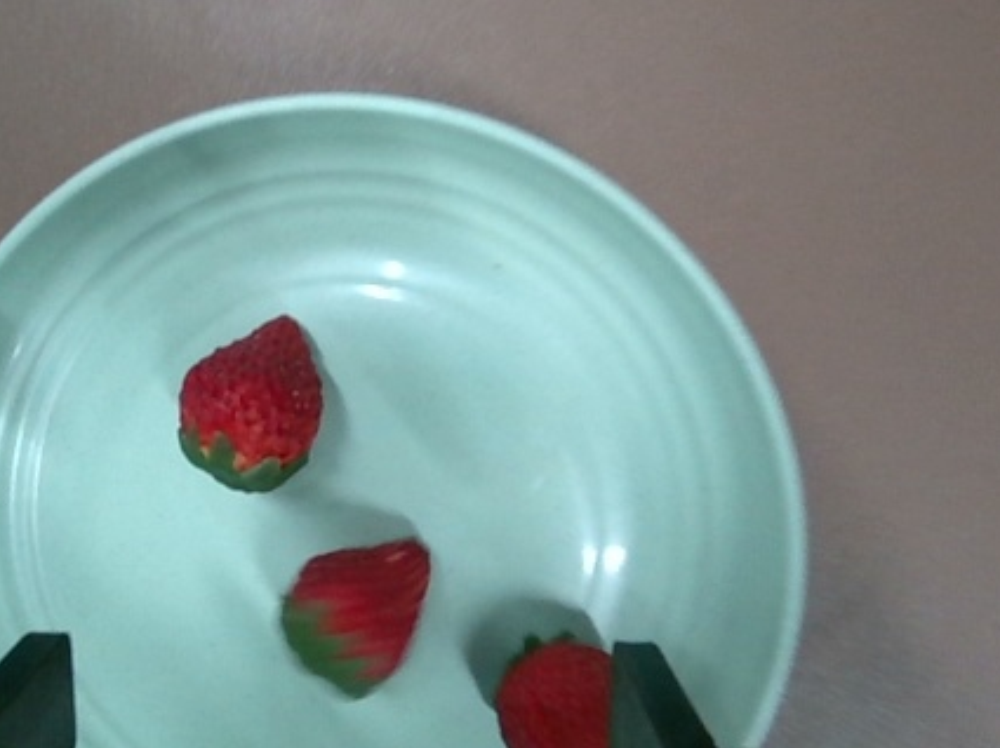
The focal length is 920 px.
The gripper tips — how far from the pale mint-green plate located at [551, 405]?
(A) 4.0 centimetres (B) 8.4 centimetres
(B)
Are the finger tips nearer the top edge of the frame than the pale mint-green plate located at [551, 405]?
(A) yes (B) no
(B)
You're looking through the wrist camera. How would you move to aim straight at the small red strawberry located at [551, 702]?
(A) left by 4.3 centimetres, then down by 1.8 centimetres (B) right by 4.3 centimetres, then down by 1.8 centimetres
(B)
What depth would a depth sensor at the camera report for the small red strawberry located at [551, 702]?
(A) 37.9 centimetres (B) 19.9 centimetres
(B)
